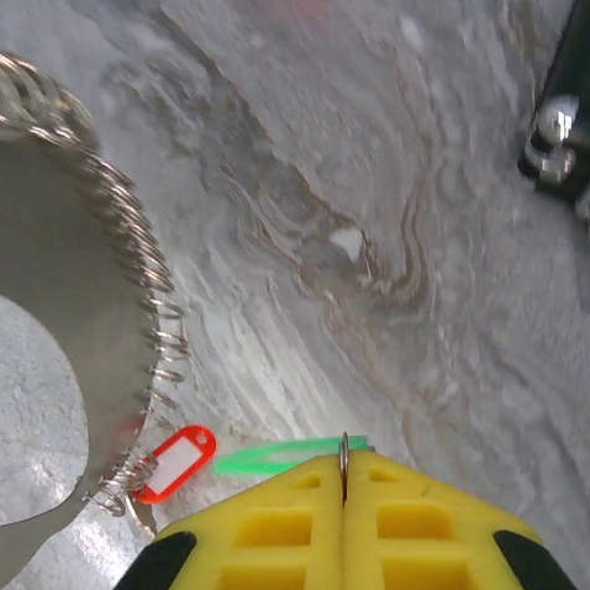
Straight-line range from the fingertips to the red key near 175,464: 17.9 cm.
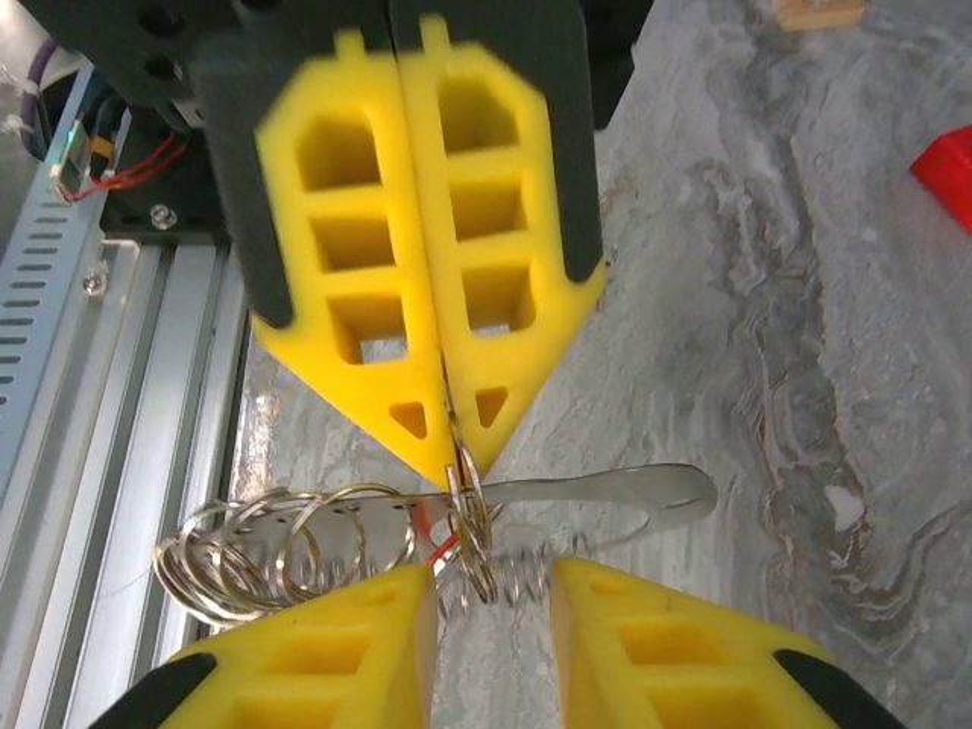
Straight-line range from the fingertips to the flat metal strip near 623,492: 20.0 cm.
